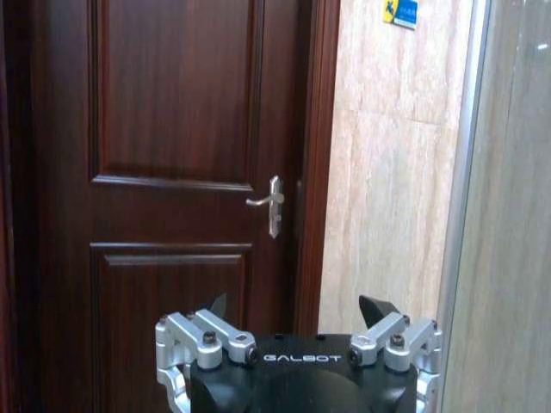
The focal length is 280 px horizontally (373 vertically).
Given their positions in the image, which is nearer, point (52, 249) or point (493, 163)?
point (52, 249)

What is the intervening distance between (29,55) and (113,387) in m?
0.69

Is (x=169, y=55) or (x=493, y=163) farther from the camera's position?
(x=493, y=163)

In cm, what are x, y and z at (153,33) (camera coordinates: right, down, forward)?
(-33.6, -35.4, 74.1)

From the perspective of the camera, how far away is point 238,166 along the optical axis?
33.13 inches

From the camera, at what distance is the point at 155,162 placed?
774mm

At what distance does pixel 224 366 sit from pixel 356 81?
0.82 m

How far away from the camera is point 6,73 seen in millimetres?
586

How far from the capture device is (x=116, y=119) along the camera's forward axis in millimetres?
737

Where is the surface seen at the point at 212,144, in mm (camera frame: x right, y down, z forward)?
(-196, -146, 814)

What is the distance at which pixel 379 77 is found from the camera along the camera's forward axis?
84.5cm

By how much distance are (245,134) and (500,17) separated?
0.84 meters

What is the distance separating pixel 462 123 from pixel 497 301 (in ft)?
1.45

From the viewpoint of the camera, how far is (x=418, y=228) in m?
0.94

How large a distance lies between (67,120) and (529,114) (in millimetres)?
1287

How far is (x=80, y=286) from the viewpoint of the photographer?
29.45 inches

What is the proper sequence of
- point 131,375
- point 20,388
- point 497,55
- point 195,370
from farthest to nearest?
1. point 497,55
2. point 131,375
3. point 20,388
4. point 195,370

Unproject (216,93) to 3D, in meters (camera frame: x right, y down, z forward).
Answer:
(-0.181, -0.254, 0.804)

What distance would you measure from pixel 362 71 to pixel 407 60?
0.532ft

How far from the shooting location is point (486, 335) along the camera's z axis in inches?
33.90

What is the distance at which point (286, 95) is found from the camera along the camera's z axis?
86.1cm

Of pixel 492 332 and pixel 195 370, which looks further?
pixel 492 332

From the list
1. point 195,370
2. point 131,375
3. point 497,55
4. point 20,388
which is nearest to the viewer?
point 195,370
